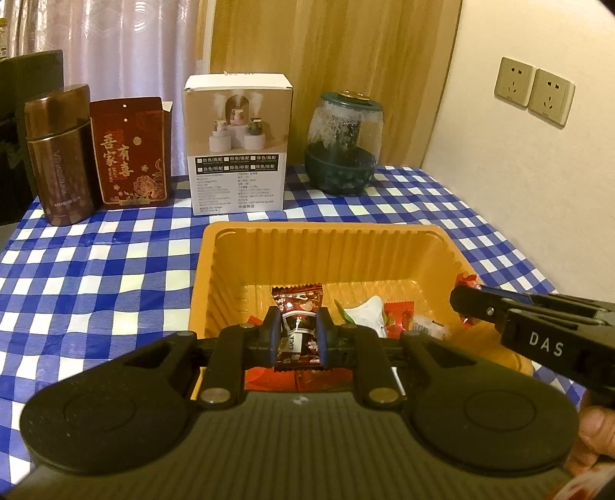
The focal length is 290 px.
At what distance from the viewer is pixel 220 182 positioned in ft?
1.220

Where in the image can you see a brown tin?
(57, 154)

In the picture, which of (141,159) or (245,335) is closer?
(245,335)

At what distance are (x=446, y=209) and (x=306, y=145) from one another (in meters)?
0.295

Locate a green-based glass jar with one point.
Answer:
[344, 142]

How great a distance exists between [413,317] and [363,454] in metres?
0.252

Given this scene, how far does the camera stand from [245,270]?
0.294 metres

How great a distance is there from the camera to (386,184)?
549 mm

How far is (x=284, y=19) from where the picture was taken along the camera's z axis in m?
0.361

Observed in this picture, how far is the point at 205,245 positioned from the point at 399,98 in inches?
19.89

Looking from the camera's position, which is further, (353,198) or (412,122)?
(412,122)

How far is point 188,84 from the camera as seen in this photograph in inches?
11.56

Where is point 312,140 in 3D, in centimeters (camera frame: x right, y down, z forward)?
(2.1, -16.7, 44.6)

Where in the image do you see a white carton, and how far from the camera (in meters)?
(238,145), 0.344 meters

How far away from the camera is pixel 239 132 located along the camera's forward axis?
0.332 meters

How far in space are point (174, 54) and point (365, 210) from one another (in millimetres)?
1085

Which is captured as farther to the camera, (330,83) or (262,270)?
(330,83)

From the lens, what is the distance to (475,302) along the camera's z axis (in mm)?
159

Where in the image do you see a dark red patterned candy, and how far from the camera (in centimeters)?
(298, 307), 15.6 centimeters

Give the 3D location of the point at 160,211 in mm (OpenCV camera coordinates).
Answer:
(-205, -47, 386)

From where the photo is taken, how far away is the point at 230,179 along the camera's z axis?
0.372 m

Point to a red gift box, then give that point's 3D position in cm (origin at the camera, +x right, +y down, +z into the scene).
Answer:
(131, 154), at (-23.0, -12.1, 32.9)

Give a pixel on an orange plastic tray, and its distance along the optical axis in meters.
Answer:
[326,235], 0.293 meters
